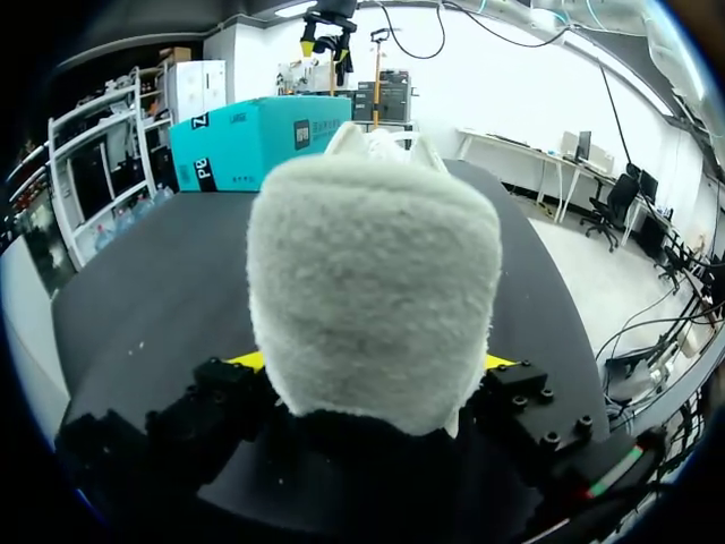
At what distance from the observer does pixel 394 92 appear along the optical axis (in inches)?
82.51

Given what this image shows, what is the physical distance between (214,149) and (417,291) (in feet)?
1.450

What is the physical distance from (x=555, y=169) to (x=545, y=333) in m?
3.396

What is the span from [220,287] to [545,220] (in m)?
2.920

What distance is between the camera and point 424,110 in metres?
2.409

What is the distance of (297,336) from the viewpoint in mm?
48

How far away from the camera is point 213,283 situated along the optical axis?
176 mm

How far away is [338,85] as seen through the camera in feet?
6.873

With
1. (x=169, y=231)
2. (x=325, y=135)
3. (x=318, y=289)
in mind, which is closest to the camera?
(x=318, y=289)

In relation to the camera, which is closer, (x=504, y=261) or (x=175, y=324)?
(x=175, y=324)

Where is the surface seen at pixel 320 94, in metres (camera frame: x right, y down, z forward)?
(-0.574, -2.059, 2.280)

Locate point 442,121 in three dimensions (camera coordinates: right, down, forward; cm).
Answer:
(91.2, -177.4, 244.0)

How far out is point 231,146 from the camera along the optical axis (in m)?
0.309

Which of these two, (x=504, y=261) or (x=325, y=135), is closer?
(x=504, y=261)

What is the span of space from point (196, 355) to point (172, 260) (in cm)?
15.0

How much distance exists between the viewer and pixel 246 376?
66 millimetres

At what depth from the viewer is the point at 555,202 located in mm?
2482

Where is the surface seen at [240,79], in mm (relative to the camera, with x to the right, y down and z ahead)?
(-1775, -2604, 2197)

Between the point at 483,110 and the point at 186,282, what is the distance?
3.169m

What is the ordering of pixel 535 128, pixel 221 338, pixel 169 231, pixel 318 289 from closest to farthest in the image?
pixel 318 289
pixel 221 338
pixel 169 231
pixel 535 128

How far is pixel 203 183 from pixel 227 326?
381 mm

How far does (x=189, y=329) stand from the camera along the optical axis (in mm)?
136

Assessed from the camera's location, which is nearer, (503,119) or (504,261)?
(504,261)
